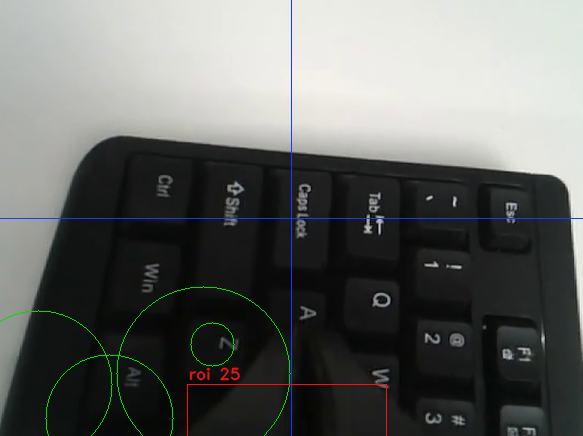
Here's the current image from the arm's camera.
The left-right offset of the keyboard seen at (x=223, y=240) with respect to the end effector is 0.8 inches left.
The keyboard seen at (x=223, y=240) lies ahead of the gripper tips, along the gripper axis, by 1.2 inches.
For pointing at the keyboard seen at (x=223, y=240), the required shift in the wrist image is up.
